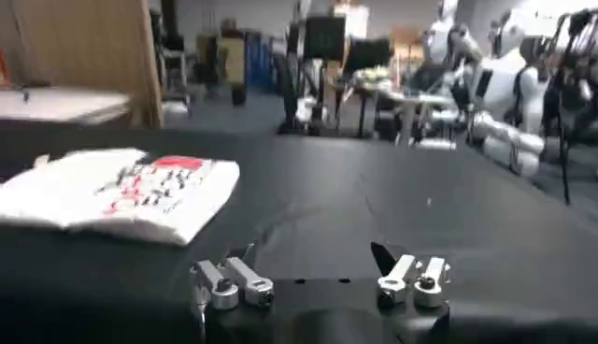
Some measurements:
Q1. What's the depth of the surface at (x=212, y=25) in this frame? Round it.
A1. 23 ft.

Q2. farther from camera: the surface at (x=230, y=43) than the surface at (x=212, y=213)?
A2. Yes.

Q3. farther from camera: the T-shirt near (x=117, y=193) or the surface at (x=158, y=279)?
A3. The T-shirt near (x=117, y=193).

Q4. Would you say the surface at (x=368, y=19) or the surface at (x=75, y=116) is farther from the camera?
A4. The surface at (x=368, y=19).

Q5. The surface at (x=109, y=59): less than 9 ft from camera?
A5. Yes.

